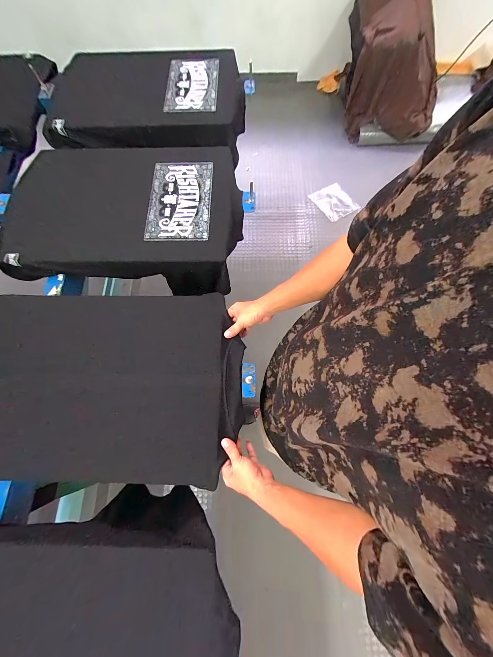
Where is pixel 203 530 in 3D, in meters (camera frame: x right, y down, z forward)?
(-0.088, 0.406, 0.459)

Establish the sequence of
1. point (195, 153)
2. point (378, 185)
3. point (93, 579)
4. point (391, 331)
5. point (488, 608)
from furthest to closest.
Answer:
point (378, 185), point (195, 153), point (93, 579), point (391, 331), point (488, 608)

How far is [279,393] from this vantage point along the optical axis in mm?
435

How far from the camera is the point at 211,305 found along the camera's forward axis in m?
0.561

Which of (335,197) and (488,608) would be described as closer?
(488,608)

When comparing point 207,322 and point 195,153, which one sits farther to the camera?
point 195,153

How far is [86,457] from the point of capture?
0.447m

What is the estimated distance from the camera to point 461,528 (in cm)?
12.6

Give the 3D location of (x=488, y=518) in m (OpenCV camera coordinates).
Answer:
(0.122, 0.096, 0.118)

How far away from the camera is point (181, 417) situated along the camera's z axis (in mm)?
487

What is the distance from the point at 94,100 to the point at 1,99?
0.858 ft

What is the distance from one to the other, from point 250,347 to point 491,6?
5.654ft

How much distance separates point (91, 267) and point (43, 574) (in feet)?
2.083

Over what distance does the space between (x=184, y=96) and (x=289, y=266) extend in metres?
0.960

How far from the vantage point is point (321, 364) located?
0.292 m

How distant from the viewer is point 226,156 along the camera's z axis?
0.702 meters

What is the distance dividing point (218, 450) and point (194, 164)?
2.506ft

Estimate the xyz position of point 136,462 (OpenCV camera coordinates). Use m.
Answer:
(-0.218, 0.266, 0.450)

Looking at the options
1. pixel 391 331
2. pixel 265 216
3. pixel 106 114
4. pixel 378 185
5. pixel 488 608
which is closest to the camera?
pixel 488 608

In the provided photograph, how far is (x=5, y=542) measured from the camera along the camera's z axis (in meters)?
0.408

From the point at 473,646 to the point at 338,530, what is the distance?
0.662ft

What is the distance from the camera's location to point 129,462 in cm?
44.9

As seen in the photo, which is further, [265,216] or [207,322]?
[265,216]
